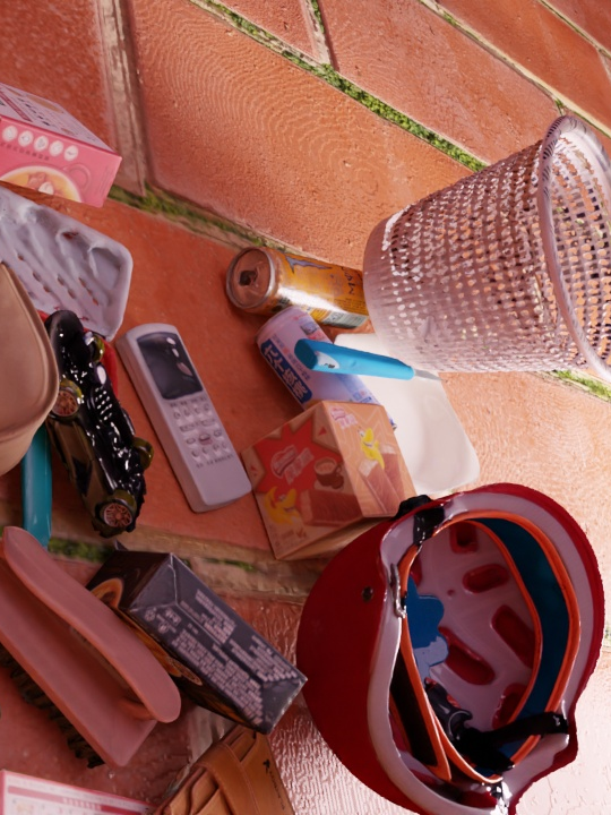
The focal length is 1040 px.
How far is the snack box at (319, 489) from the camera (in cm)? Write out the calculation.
Edge pixels: (256, 504), (400, 450)
True size across the line of sight ≈ 11.8 cm
Size in the image = √((400 - 256)² + (504 - 450)²) = 154 px
Depth = focal length · true size / size in the image = 1040 · 11.8 / 154 = 79.7 cm
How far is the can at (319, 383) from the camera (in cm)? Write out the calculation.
Edge pixels: (286, 308), (361, 403)
True size across the line of sight ≈ 10.2 cm
Size in the image = √((361 - 286)² + (403 - 308)²) = 121 px
Depth = focal length · true size / size in the image = 1040 · 10.2 / 121 = 87.7 cm
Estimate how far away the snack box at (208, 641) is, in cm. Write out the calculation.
Edge pixels: (107, 554), (281, 718)
True size across the line of sight ≈ 14.6 cm
Size in the image = √((281 - 107)² + (718 - 554)²) = 239 px
Depth = focal length · true size / size in the image = 1040 · 14.6 / 239 = 63.5 cm
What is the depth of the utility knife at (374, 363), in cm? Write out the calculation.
Edge pixels: (295, 355), (436, 375)
True size across the line of sight ≈ 11.9 cm
Size in the image = √((436 - 295)² + (375 - 355)²) = 142 px
Depth = focal length · true size / size in the image = 1040 · 11.9 / 142 = 87.2 cm
